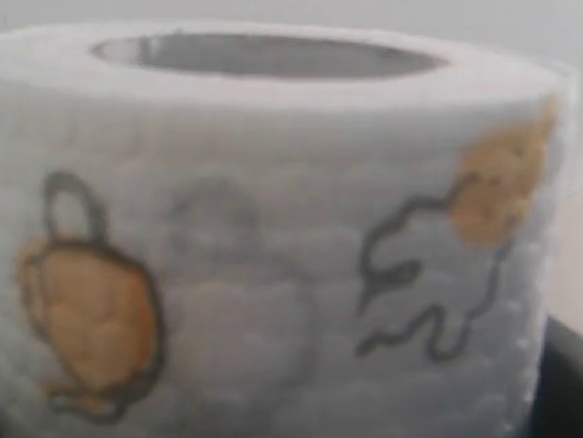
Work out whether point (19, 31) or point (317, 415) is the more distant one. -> point (19, 31)
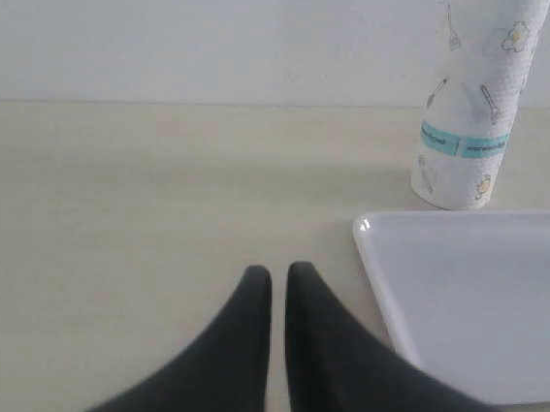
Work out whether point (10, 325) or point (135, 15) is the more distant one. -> point (135, 15)
